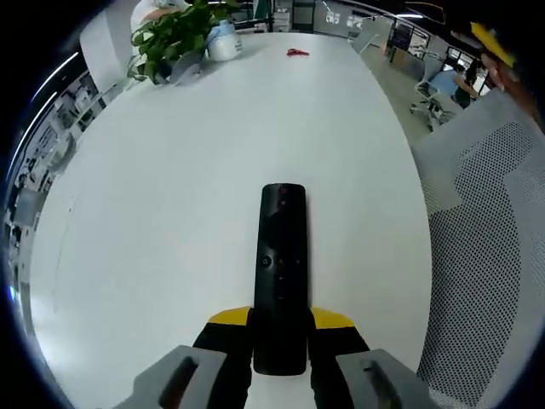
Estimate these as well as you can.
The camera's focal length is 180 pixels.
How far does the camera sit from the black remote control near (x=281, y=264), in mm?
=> I'd say 113 mm.
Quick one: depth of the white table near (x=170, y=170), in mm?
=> I'd estimate 183 mm.
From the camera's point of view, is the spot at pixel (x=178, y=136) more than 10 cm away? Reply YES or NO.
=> YES
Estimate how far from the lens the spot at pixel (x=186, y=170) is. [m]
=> Roughly 0.182 m from the viewpoint.
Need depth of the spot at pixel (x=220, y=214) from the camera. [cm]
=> Approximately 15.8 cm.
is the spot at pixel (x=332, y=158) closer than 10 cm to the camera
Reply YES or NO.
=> NO
